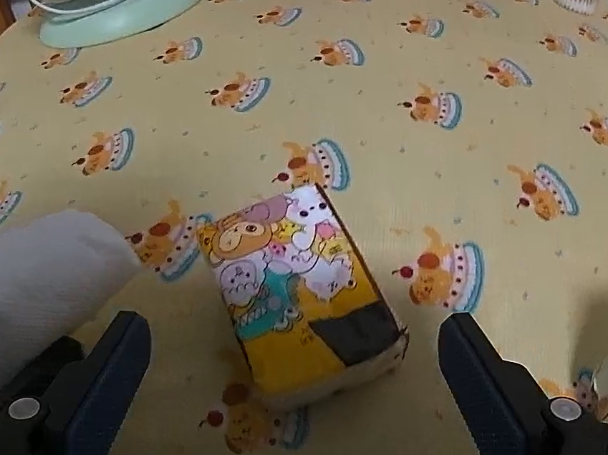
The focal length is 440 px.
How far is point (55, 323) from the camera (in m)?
0.118
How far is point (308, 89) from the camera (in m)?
0.262
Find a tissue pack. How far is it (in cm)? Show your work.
Location: (304, 290)
Edges: (232, 323), (367, 269)
Size in the image = sqrt((367 - 232)^2 + (323 - 269)^2) = 145 px
True size ≈ 4.7 cm
Distance = focal length * true size / size in the image = 440 * 4.7 / 145 = 14.3 cm
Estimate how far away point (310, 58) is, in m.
0.288
